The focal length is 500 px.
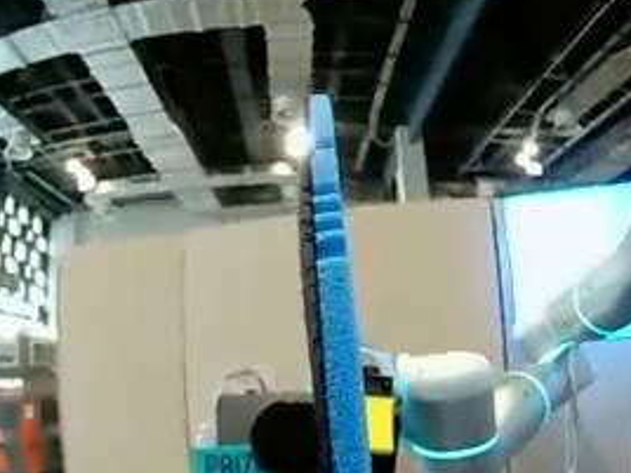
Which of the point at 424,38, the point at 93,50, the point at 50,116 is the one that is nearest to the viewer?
the point at 93,50

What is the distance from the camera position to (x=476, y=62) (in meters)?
6.090

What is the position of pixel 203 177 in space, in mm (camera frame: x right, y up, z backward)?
(-1816, 1006, -8002)

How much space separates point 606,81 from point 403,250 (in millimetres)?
5139

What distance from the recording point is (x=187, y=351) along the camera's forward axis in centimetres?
249.2

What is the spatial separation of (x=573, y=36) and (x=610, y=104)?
1.785 meters

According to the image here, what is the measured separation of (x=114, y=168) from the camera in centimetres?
844.4

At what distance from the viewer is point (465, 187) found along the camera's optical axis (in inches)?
323.73

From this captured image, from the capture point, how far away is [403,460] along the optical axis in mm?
2070

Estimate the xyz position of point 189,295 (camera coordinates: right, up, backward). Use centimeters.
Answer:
(-66.3, -28.9, -255.4)

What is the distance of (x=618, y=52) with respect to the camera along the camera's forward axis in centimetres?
507.4

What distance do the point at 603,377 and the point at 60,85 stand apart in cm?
737.5

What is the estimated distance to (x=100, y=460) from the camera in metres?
2.411

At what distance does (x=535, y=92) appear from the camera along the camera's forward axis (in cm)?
648.2

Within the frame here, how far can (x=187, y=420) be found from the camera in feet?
7.891

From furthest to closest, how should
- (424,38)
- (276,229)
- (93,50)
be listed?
(424,38) > (93,50) > (276,229)

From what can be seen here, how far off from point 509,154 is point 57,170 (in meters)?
7.795

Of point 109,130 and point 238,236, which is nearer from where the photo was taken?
point 238,236

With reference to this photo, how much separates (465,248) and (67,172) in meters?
7.978

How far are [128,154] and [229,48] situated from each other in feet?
10.210

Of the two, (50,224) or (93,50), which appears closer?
(93,50)

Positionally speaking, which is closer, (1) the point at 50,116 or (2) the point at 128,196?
(1) the point at 50,116

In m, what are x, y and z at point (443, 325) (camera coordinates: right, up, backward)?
(0.593, -0.406, -2.225)
